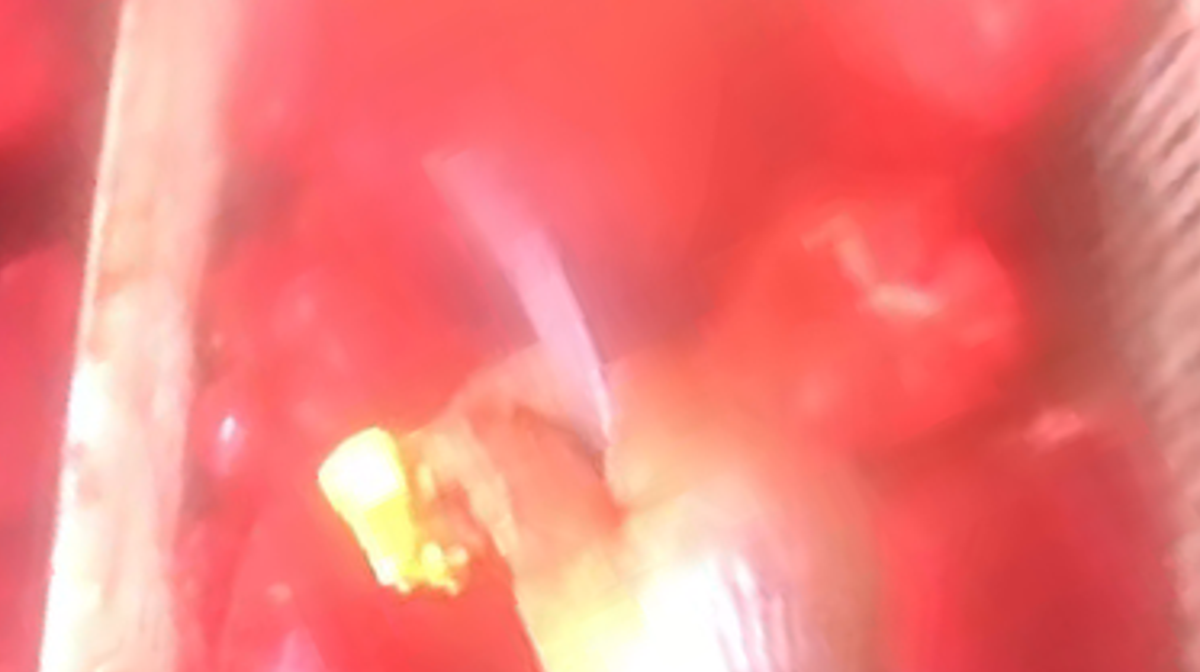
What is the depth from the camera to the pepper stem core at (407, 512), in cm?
47.0
